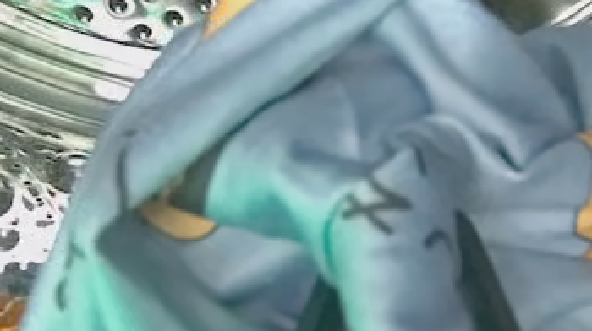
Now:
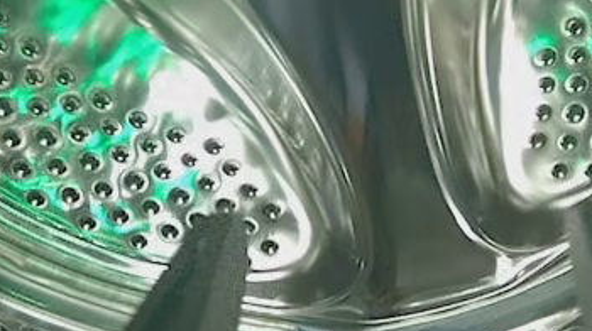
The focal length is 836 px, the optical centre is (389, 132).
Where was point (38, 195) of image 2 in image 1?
out of view
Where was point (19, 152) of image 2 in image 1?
out of view
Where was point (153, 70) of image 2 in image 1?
out of view
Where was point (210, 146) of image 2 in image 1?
out of view
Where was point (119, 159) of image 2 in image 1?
out of view
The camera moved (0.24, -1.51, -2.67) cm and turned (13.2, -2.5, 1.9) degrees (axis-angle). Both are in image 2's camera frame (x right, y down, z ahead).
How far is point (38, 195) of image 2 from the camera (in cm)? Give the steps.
Same point in image 1: out of view, so can't triangulate
Depth by eye ≈ 38.0 cm
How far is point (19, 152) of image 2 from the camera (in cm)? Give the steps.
Same point in image 1: out of view, so can't triangulate
Depth by eye ≈ 37.3 cm
